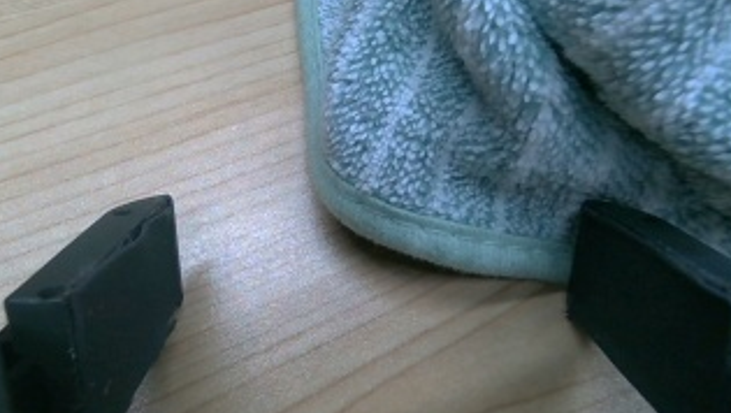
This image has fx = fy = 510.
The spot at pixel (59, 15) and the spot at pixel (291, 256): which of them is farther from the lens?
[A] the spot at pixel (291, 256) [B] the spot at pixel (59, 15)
[B] the spot at pixel (59, 15)
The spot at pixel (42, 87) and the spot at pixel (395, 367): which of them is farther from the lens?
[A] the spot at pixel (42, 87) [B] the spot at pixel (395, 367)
[A] the spot at pixel (42, 87)
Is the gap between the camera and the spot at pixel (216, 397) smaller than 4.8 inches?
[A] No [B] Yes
[B] Yes
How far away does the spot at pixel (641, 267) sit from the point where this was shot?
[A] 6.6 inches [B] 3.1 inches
[B] 3.1 inches
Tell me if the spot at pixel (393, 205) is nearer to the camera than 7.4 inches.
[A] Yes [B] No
[A] Yes
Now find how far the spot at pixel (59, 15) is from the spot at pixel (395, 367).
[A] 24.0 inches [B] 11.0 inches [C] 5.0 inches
[C] 5.0 inches
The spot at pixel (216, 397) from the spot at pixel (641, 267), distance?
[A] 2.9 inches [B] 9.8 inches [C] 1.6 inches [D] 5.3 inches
[A] 2.9 inches
